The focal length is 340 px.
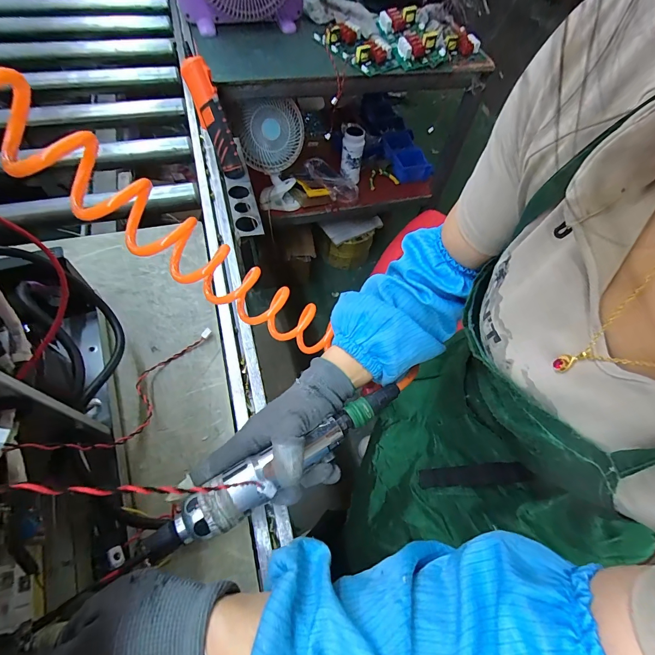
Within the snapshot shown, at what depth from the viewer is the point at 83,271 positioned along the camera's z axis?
498 millimetres

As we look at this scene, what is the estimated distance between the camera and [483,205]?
10.93 inches

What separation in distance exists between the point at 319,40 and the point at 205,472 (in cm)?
104.3

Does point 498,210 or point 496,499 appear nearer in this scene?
point 498,210

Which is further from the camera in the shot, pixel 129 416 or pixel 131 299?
pixel 131 299

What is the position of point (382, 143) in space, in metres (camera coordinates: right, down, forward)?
(0.207, -0.693, 1.267)

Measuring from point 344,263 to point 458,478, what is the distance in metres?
1.10

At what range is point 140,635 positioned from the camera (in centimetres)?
19.4

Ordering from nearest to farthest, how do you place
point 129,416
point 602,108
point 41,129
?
1. point 602,108
2. point 129,416
3. point 41,129

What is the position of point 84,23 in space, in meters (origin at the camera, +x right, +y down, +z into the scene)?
(-0.602, -0.754, 0.843)

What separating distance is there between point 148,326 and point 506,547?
472 mm

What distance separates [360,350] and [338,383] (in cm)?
4.0

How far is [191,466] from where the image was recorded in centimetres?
38.9

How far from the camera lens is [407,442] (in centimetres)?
59.4

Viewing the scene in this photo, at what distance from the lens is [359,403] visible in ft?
1.09

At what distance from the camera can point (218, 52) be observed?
2.523ft

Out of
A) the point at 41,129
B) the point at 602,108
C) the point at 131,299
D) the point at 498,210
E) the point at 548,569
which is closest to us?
the point at 602,108

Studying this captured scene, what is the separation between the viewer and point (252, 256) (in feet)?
4.23

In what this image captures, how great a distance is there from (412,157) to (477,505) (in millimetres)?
1199

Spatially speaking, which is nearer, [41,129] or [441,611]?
[441,611]

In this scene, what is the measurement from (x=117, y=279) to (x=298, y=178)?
75.4cm

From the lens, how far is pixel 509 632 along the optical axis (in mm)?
182

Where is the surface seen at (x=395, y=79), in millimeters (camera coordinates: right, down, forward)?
(170, -622, 843)
